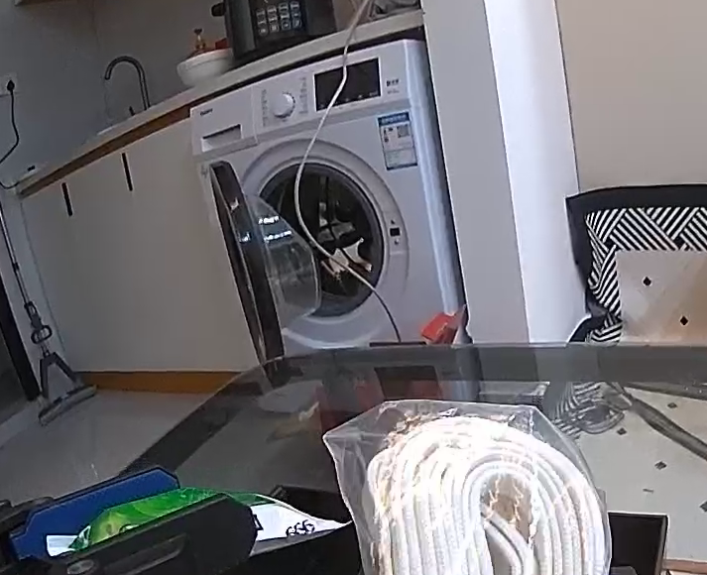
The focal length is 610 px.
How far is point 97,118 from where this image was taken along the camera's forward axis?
8.045ft

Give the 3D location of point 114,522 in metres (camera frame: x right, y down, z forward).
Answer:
(-0.074, 0.063, 0.161)

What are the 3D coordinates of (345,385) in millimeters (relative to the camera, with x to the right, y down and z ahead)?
(-8, 93, 580)

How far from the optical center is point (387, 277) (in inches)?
50.35

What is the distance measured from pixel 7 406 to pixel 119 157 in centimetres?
123.4

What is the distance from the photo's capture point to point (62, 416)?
2.11 m

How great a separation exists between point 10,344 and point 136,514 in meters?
2.44

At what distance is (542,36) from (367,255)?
67.4cm

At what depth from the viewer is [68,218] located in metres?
2.03

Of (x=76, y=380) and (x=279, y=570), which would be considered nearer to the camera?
(x=279, y=570)

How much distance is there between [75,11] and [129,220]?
1300 mm

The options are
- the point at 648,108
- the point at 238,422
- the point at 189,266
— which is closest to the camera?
the point at 238,422

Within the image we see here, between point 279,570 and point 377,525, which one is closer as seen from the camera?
point 377,525

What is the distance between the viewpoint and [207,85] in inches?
57.69

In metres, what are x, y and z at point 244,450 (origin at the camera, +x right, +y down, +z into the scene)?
(-0.095, 0.132, 0.496)

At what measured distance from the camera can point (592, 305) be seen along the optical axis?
5.267ft

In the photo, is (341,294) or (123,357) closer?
(341,294)

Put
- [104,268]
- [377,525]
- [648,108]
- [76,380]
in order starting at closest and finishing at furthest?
[377,525], [648,108], [104,268], [76,380]

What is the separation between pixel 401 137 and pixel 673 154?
0.75m

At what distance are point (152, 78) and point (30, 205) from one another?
67.0cm

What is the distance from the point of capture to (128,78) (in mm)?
2334

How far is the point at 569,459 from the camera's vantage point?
0.389 ft

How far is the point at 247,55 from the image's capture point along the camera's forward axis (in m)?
1.41
